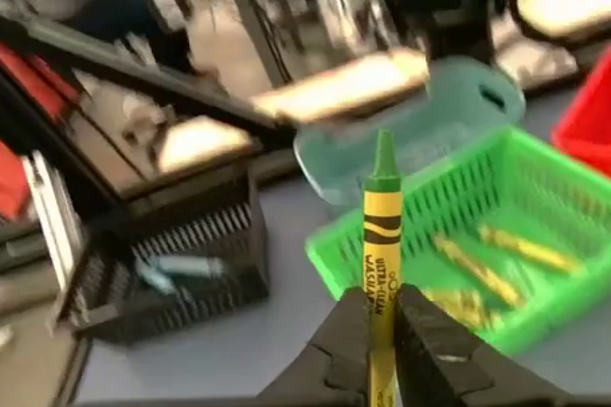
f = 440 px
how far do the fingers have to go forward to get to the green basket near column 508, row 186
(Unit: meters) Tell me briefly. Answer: 0.193m ahead.
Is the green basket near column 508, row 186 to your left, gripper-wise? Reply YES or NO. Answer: NO.
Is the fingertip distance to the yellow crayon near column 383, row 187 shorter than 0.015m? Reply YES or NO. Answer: NO.
